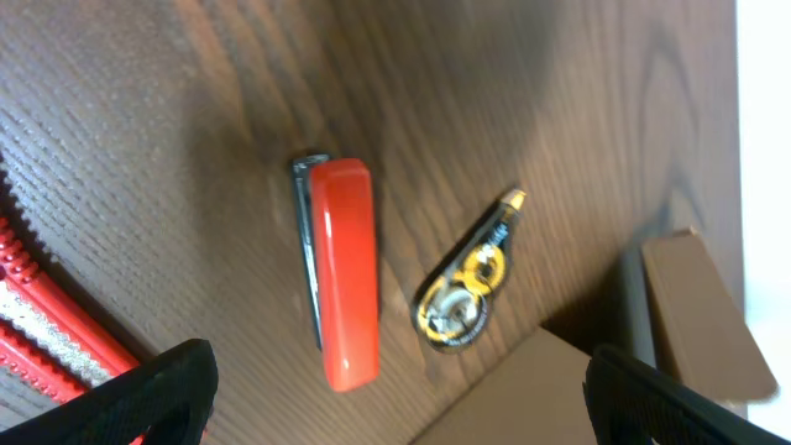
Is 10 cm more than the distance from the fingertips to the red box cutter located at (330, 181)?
yes
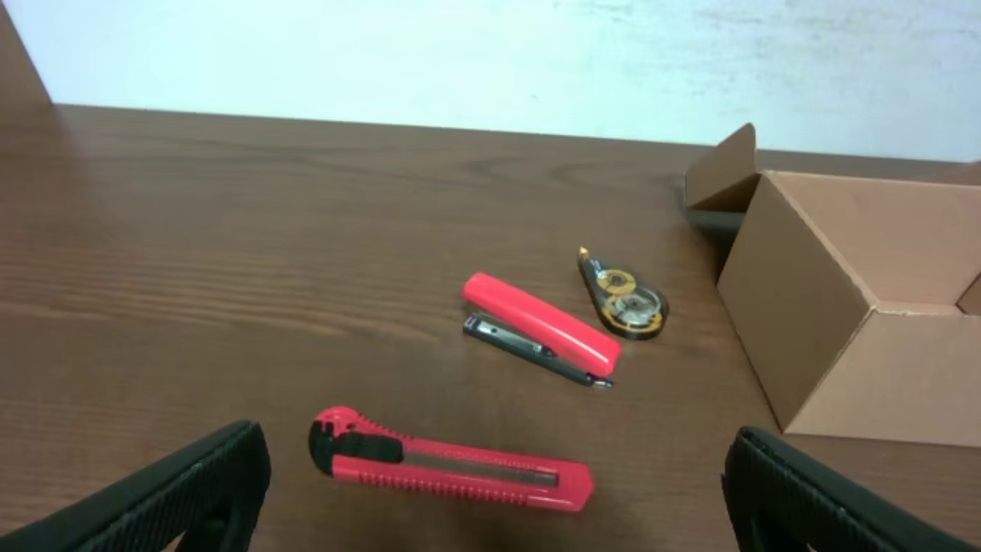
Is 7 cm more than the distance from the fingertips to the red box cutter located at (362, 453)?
no
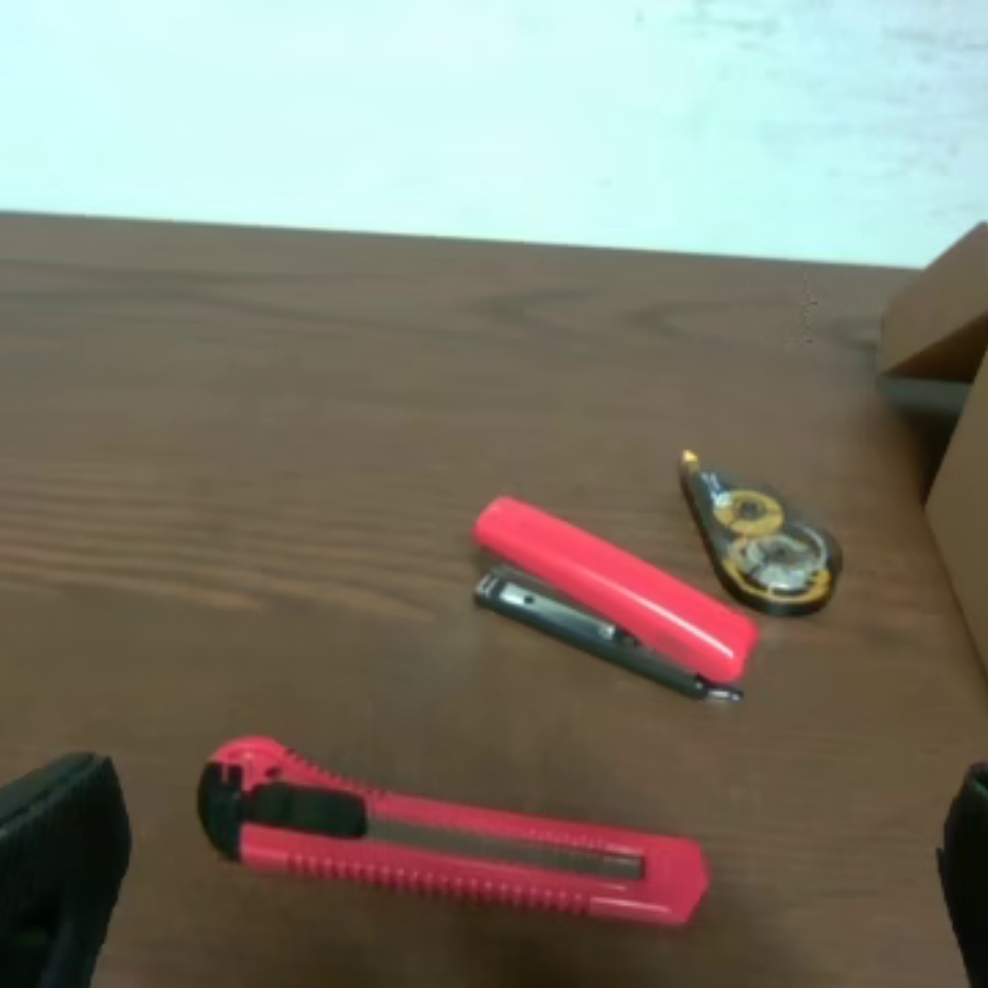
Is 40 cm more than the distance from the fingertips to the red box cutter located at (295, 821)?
yes
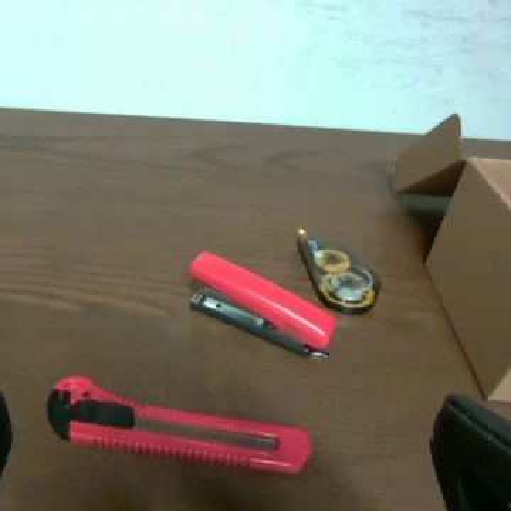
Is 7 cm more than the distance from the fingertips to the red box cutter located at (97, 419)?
no
